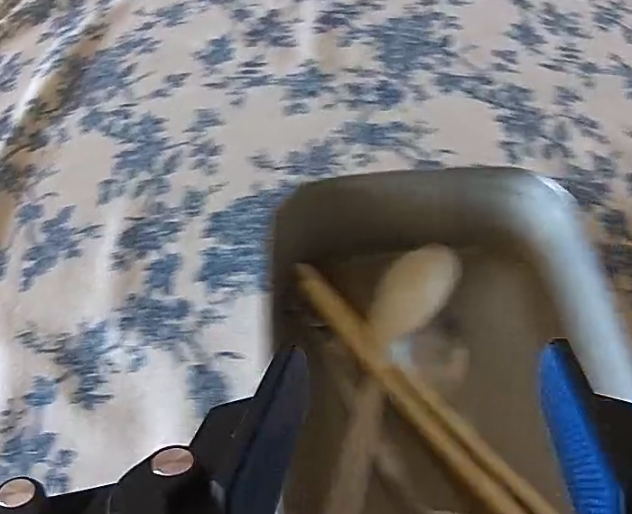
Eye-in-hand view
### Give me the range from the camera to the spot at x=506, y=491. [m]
It's 0.190 m away.

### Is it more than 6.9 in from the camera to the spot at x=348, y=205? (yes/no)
yes

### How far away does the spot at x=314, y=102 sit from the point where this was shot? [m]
Maybe 0.336 m.

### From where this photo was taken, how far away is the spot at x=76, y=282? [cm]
It's roughly 26.7 cm from the lens.

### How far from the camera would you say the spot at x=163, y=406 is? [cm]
It's 22.5 cm away.

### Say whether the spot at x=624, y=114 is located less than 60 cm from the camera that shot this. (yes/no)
yes

